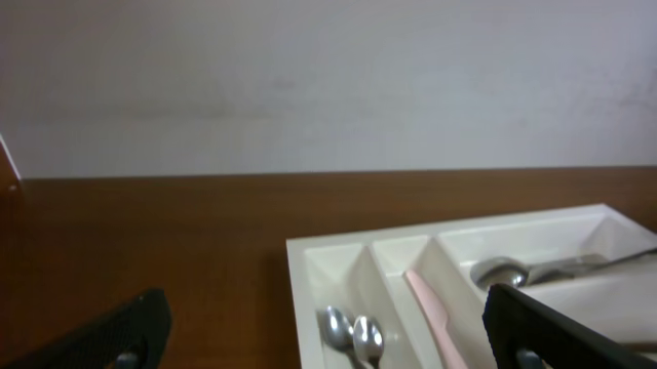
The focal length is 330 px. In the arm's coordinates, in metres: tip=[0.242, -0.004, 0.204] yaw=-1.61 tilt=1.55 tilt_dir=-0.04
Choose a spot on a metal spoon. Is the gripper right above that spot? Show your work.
Metal spoon: pixel (368, 337)
Going straight down, the gripper lands: below the image
Error right in the image ≈ 0.037 m
Error up in the image ≈ 0.138 m
Image right, in the arm's axes = (cos(yaw), sin(yaw)) = (cos(-1.61), sin(-1.61)) = (-0.039, -0.999)
Image up, in the arm's axes = (-sin(yaw), cos(yaw)) = (0.999, -0.039)
Move = error right · image right + error up · image up = 0.037 · (-0.039, -0.999) + 0.138 · (0.999, -0.039) = (0.136, -0.042) m
Goal = tip + move = (0.242, -0.004) + (0.136, -0.042) = (0.378, -0.046) m
Length of the move = √(0.136² + (-0.042)²) = 0.142 m
Lined up (within 0.02 m)? 0.142 ≥ 0.02, so no
